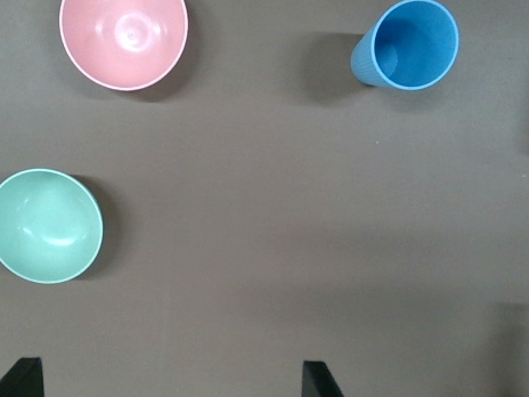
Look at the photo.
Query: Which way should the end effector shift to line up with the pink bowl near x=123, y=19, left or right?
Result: left
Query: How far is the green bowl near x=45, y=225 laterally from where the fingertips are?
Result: left: 7.3 in
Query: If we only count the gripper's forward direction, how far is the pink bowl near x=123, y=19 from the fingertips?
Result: 14.4 in
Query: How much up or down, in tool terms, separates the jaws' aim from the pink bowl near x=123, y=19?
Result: up: 9.2 in
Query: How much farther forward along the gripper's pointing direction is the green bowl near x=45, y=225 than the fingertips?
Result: 15.4 in
